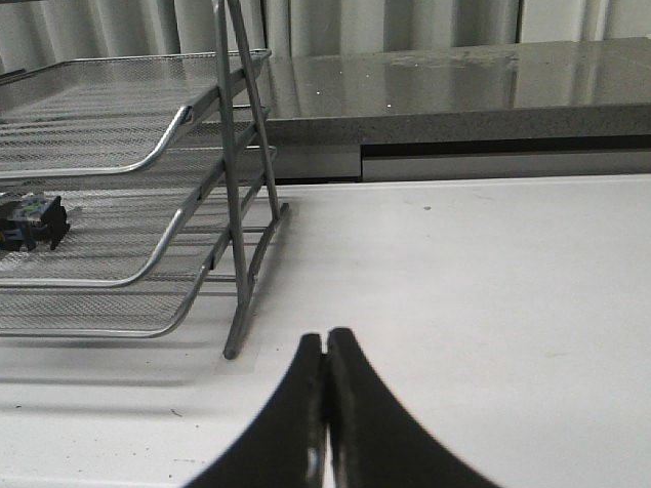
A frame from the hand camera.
What's the distance to the spot at pixel (x=38, y=310) from the camera position?
46.5 cm
The rack at (x=152, y=161) and the spot at pixel (x=569, y=132): distance?
53.3 cm
How far does the spot at pixel (x=38, y=310) sit from the spot at pixel (x=22, y=138)?
15.6 cm
How far away does the rack at (x=152, y=161) sit from the point where this was shot?
32.0 cm
How far back from the lens is the spot at pixel (x=569, y=132)?
63.9 cm
Estimate how far the spot at pixel (x=119, y=40) lies from the spot at pixel (x=351, y=277) in the physical scene.
109.5 cm
the spot at pixel (x=11, y=87) or the spot at pixel (x=103, y=25) nearer to camera
the spot at pixel (x=11, y=87)
